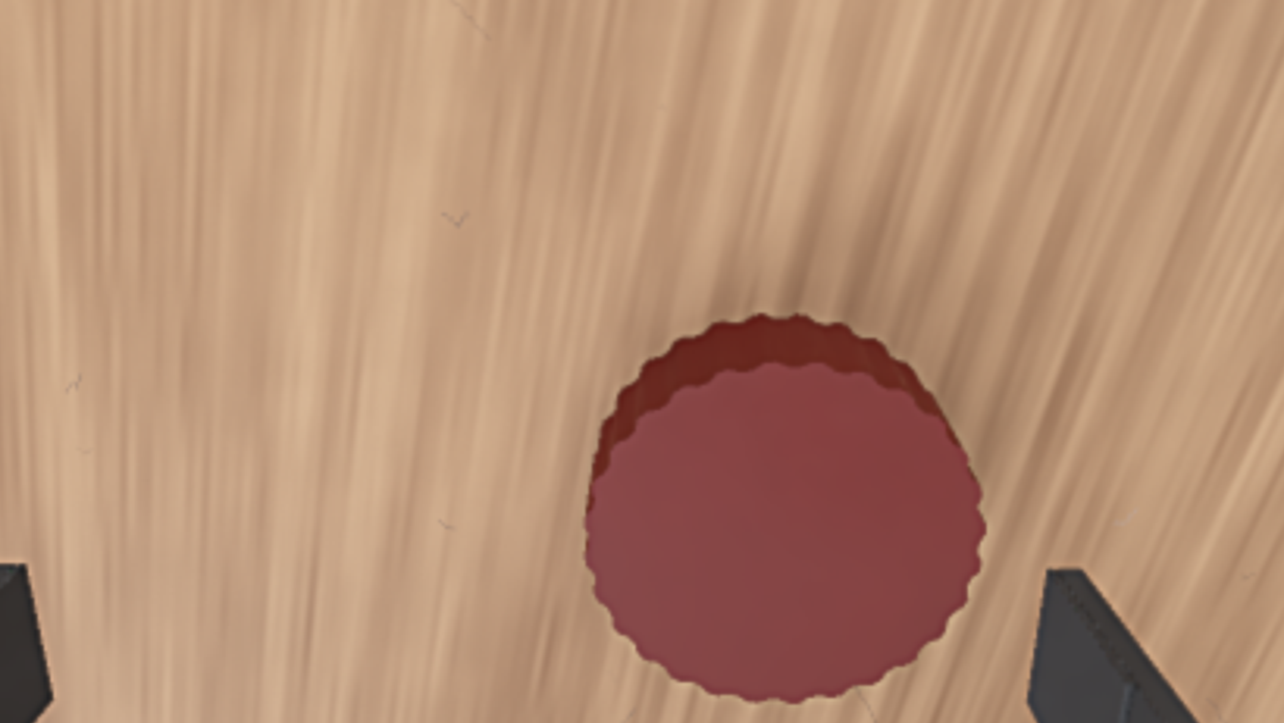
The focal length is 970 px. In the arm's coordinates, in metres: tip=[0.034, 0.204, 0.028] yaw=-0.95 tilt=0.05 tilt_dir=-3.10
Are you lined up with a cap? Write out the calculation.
Cap: at (781, 511)
Going straight down, the gripper lands at: (575, 448)
Gap right in the picture ≈ 0.028 m
Gap up in the picture ≈ 0.001 m
Picture right, in the arm's axes = (cos(yaw), sin(yaw)) = (cos(-0.95), sin(-0.95)) = (0.582, -0.813)
Picture up, in the arm's axes = (-sin(yaw), cos(yaw)) = (0.813, 0.582)
Move = gap right * picture right + gap up * picture up = 0.028 * (0.582, -0.813) + 0.001 * (0.813, 0.582) = (0.017, -0.022) m
Goal = tip + move = (0.034, 0.204) + (0.017, -0.022) = (0.051, 0.182) m
Distance to move = sqrt(0.017^2 + (-0.022)^2) = 0.028 m
Lined up (within 0.02 m)? 0.028 >= 0.02, so no
